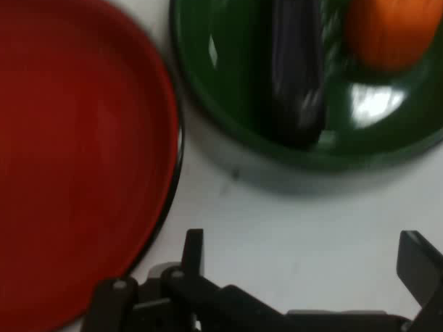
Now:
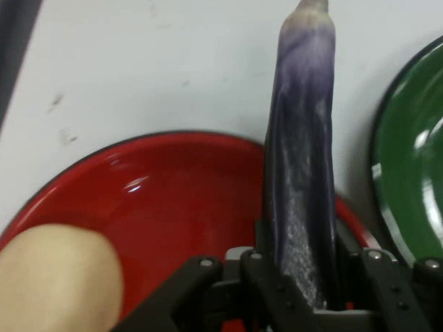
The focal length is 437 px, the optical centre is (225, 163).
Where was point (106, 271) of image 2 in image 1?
out of view
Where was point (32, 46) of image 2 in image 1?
out of view
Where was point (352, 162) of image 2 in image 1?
[161, 22]
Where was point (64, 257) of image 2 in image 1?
out of view
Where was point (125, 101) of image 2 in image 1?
out of view
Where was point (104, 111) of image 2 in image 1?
out of view
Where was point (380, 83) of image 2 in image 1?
out of view
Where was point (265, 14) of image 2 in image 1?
out of view
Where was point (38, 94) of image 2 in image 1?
out of view
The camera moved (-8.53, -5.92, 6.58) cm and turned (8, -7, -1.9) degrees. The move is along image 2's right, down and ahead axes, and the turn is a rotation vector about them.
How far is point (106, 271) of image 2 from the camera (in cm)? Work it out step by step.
Match in image 1: out of view, so can't triangulate
Depth by eye: about 23.1 cm
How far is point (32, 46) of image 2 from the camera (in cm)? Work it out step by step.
Match in image 1: out of view, so can't triangulate
Depth by eye: about 32.4 cm
